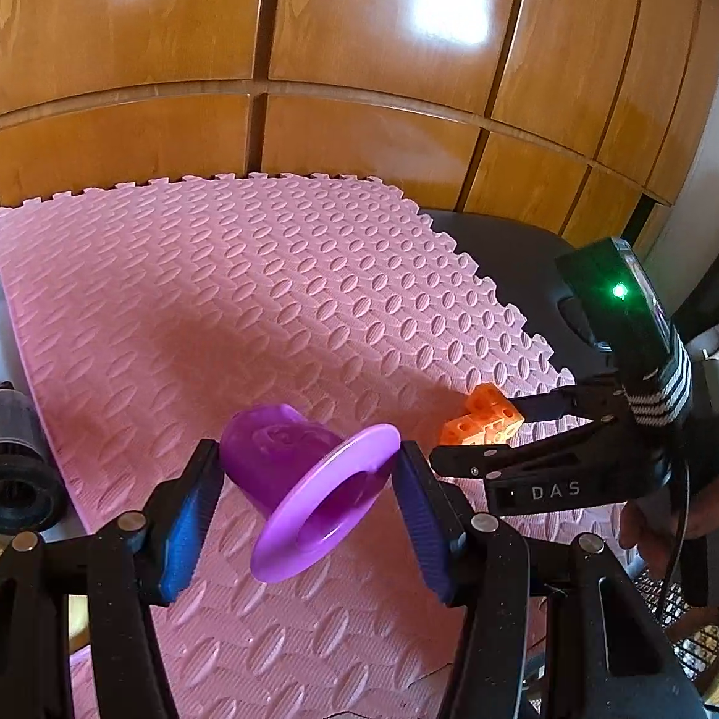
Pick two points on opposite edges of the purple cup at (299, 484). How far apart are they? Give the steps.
Actual size: about 4.4 cm
Edge pixels: (248, 499), (392, 458)
Apparent size = sqrt((392 - 248)^2 + (499 - 458)^2) = 150 px
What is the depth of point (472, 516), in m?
0.077
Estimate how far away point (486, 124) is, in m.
0.522
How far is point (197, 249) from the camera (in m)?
0.343
